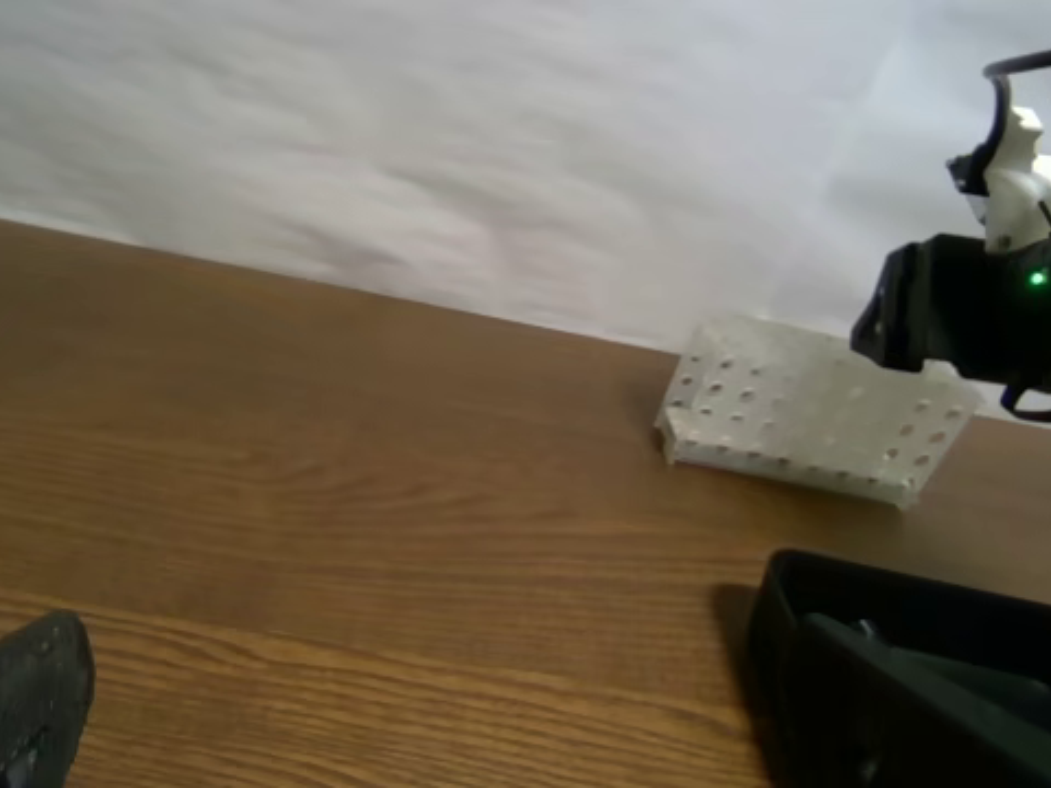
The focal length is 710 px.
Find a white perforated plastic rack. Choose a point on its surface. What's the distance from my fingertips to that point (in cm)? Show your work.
Where the fingertips would meet: pixel (433, 658), depth ≈ 9.6 cm
White perforated plastic rack: pixel (784, 408), depth ≈ 46.2 cm
Ahead = object depth − fingertip depth = 46.2 − 9.6 = 36.6 cm
Right of the fingertips ≈ 23.1 cm
Down from the fingertips ≈ -2.8 cm
Distance = √(ahead² + right² + down²) = √(36.6² + 23.1² + (-2.8)²) = 43.4 cm
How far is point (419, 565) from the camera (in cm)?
35.6
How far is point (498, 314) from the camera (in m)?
0.64
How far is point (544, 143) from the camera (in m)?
0.56
